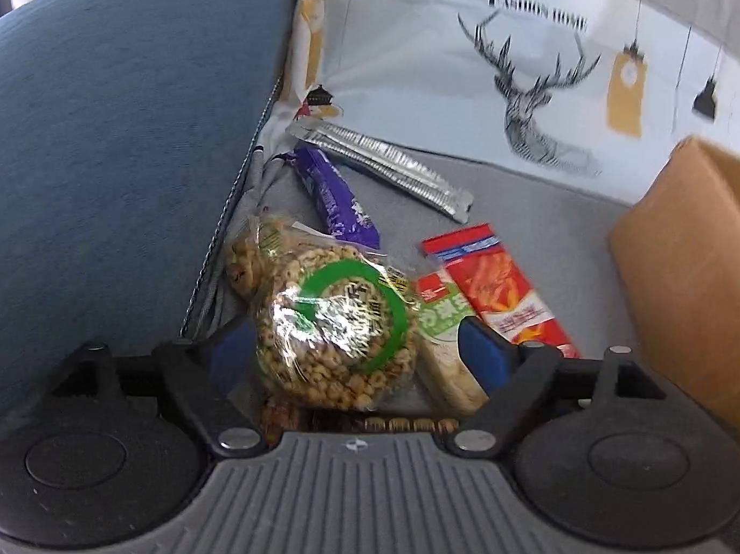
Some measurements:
Q: How far does the silver packet extend at its longest? Round it. Use a full sentence.
A: The estimate for the length of the silver packet is 0.17 m.
Q: What's the camera depth reading for the purple wrapper? Round it. Use a full sentence.
A: The range from the camera to the purple wrapper is 0.26 m.
